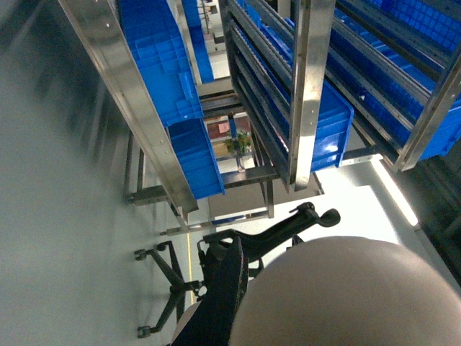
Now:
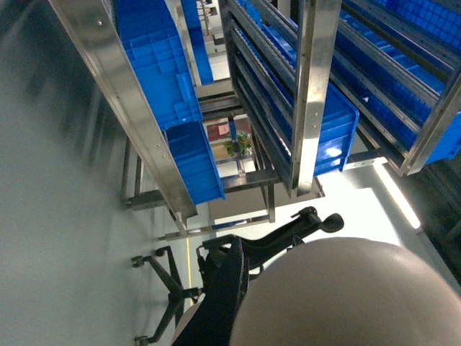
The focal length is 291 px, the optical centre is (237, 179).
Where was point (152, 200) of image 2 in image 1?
[154, 195]
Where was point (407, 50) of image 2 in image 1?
[401, 50]
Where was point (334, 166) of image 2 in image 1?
[330, 162]
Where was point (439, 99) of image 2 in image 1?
[430, 97]
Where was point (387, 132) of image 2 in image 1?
[382, 129]
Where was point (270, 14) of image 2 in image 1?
[268, 15]
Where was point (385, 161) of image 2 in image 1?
[381, 157]
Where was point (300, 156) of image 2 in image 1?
[297, 153]
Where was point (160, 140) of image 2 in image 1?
[163, 137]
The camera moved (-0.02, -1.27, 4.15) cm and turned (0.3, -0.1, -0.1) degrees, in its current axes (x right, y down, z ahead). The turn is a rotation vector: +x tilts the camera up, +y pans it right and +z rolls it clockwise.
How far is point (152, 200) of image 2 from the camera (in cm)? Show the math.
In image 1: (154, 195)
Lens distortion: small
With the camera's turn undone = (154, 195) rotated by (-0.3, 0.1, 0.1) degrees = (154, 196)
Shift in y = 196 - 200 = -4 px, too small to triangulate
Depth ≈ 147.8 cm
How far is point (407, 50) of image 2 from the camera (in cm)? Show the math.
In image 1: (401, 50)
Lens distortion: small
With the camera's turn undone = (401, 50) rotated by (-0.3, 0.1, 0.1) degrees = (402, 52)
Shift in x = 402 - 407 = -5 px, too small to triangulate
Depth ≈ 125.1 cm
